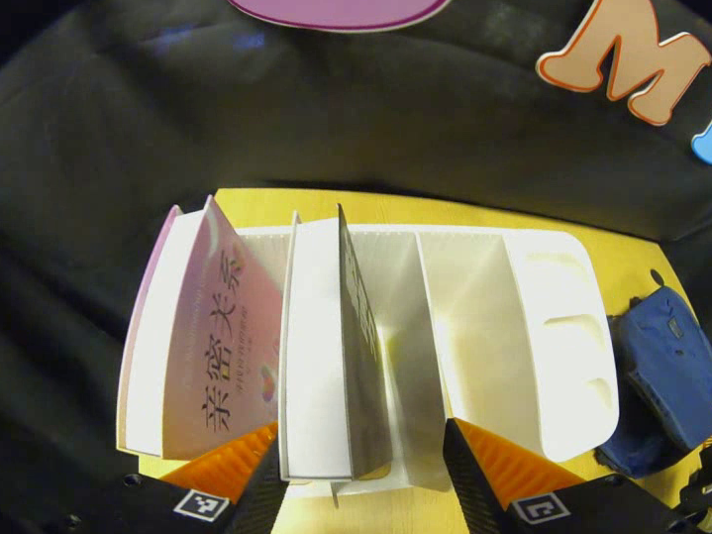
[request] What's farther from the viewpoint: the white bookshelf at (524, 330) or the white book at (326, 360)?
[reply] The white bookshelf.
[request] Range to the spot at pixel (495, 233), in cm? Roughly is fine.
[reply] Approximately 25 cm.
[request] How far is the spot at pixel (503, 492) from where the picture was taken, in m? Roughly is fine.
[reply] Approximately 0.06 m.
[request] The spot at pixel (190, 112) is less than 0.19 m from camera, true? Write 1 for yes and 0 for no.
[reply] 0
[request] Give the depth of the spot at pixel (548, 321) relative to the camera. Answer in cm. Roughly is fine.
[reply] Approximately 22 cm.
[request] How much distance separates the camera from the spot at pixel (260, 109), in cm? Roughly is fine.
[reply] Approximately 35 cm.
